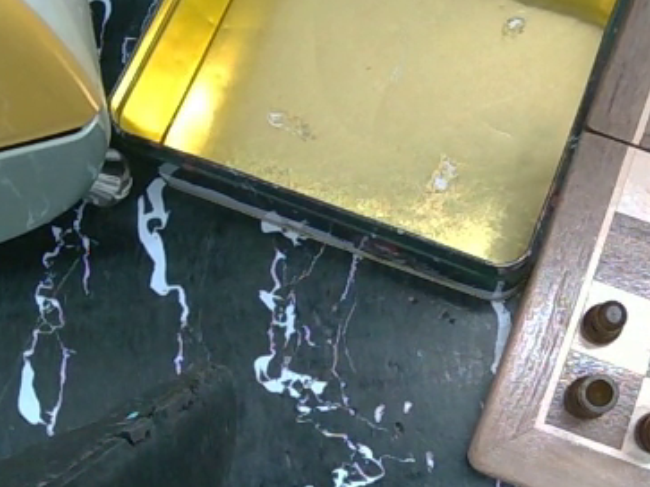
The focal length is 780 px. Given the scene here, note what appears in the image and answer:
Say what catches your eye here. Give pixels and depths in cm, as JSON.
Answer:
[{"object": "gold tray", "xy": [147, 52], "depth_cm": 32.8}]

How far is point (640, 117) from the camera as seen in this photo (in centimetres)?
30.4

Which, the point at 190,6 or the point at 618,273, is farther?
the point at 190,6

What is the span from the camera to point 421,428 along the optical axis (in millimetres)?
312

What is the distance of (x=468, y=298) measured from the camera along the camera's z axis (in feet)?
1.059

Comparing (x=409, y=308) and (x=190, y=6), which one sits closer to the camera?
(x=409, y=308)

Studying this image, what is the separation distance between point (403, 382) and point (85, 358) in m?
0.134

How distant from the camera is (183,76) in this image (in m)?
0.359

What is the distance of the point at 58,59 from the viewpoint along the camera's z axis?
0.237 m

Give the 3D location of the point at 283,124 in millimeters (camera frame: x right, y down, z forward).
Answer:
(-16, -52, 354)

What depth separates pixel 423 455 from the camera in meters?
0.309

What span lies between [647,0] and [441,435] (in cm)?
20.4

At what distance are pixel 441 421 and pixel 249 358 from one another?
0.084 metres

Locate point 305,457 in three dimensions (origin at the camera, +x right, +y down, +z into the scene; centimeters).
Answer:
(-0.7, 8.7, 31.8)

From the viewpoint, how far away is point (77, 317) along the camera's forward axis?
351 millimetres

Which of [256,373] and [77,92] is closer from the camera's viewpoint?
[77,92]

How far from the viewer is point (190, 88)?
0.366 meters

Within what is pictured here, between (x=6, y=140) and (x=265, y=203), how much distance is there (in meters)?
0.094
